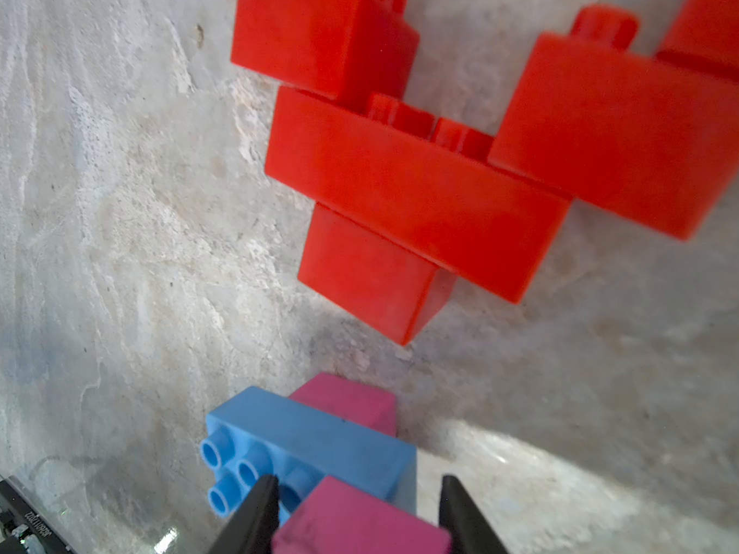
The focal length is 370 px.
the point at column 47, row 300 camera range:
24.1 cm
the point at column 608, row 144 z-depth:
5.6 cm
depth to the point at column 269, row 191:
13.0 cm
